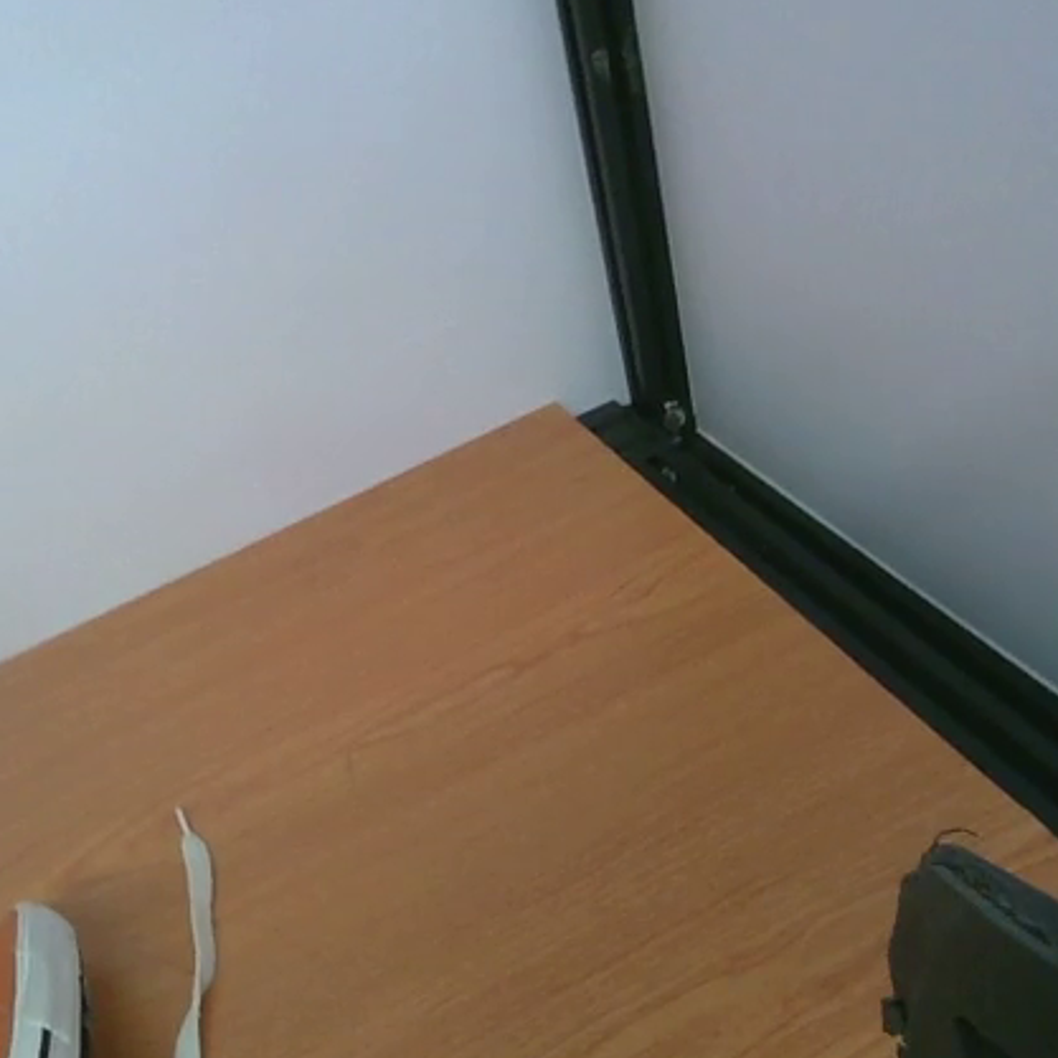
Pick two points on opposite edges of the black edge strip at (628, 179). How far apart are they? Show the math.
Actual span ≈ 3.6 cm
Endpoints: (592, 186), (657, 174)
Span in pixels = sqrt((657 - 592)^2 + (186 - 174)^2) = 66 px
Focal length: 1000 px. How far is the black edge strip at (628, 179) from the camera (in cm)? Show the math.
Depth = focal length * actual span / span in pixels = 1000 * 3.6 / 66 = 54.5 cm
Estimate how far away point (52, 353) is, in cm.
52.3
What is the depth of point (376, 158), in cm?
52.6
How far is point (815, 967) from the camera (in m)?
0.320
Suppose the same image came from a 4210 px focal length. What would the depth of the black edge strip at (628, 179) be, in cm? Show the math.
Depth = focal length * actual span / span in pixels = 4210 * 3.6 / 66 = 229.6 cm
